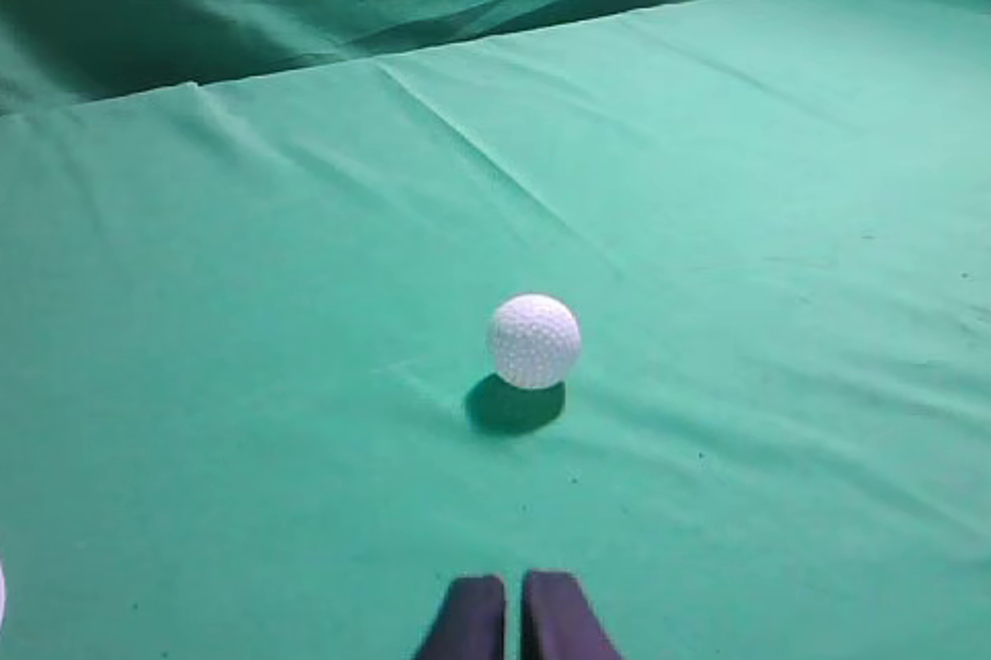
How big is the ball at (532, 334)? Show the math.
Physical size ≈ 3.9 cm
Edge pixels: (522, 297), (548, 388)
Size in the image = sqrt((548 - 522)^2 + (388 - 297)^2) = 95 px
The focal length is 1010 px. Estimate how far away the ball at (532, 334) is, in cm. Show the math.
Depth = focal length * physical size / size in the image = 1010 * 3.9 / 95 = 41.5 cm
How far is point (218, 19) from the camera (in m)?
0.720
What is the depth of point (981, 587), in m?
0.350
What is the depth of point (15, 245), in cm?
52.6
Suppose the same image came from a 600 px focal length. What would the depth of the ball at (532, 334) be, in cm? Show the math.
Depth = focal length * physical size / size in the image = 600 * 3.9 / 95 = 24.6 cm
